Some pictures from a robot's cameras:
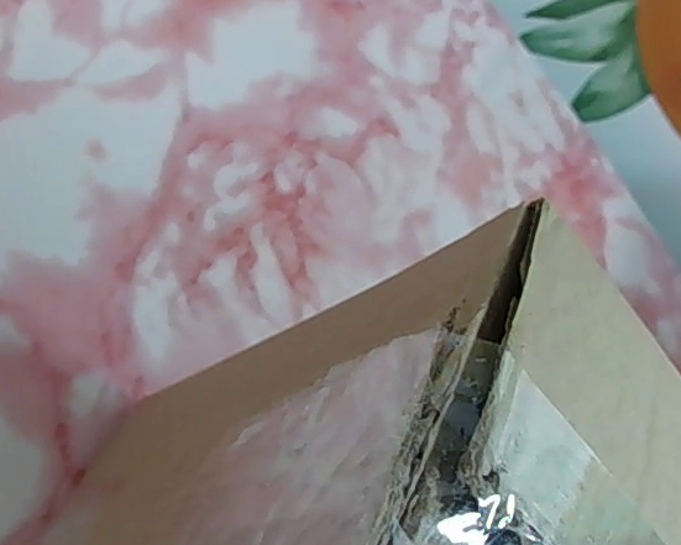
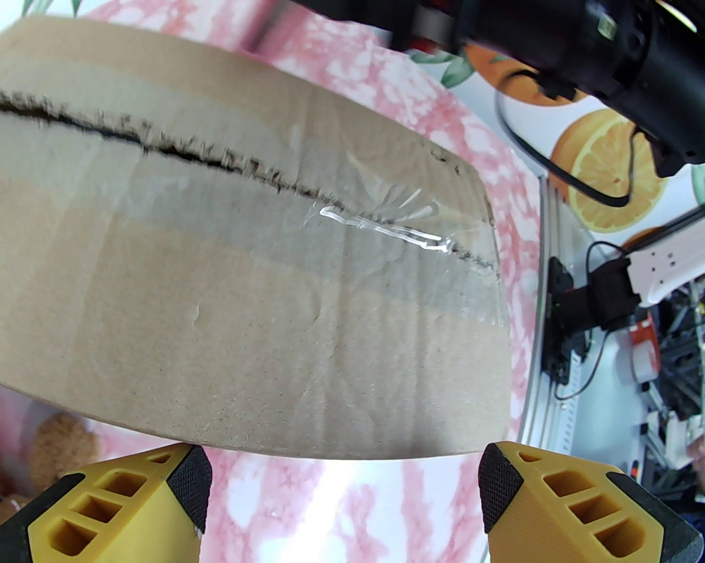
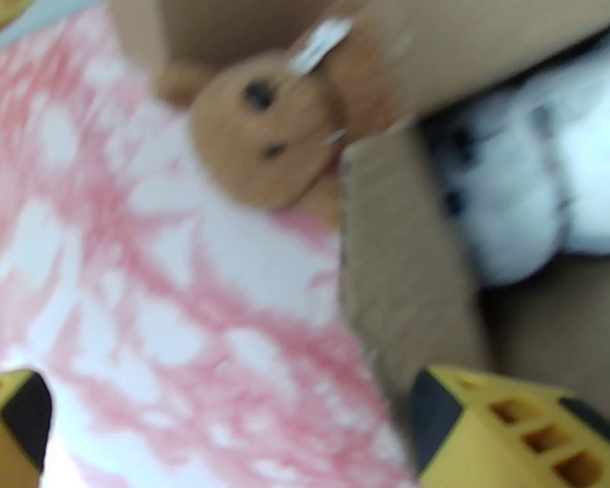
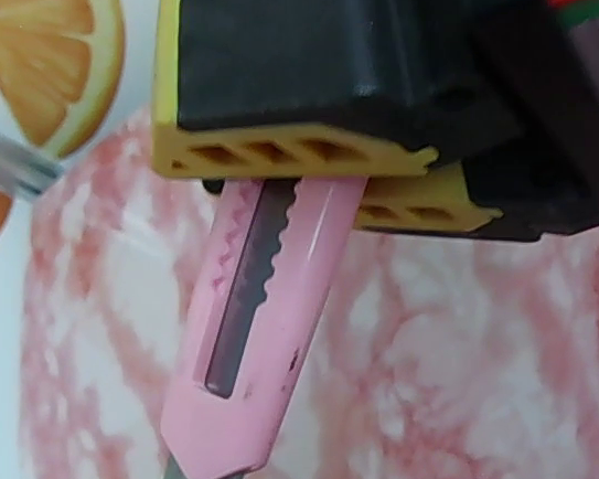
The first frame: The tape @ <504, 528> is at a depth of 11.5 centimetres.
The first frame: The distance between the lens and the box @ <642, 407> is 15.3 centimetres.
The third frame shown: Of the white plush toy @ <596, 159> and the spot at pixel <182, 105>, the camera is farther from the spot at pixel <182, 105>.
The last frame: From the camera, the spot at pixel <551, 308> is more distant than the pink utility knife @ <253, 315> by 15.2 centimetres.
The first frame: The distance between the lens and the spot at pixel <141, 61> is 33.5 centimetres.
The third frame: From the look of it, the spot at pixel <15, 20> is 47.9 centimetres from the camera.
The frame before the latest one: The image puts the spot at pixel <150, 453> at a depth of 25.9 centimetres.
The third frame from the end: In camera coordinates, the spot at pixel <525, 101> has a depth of 53.2 centimetres.
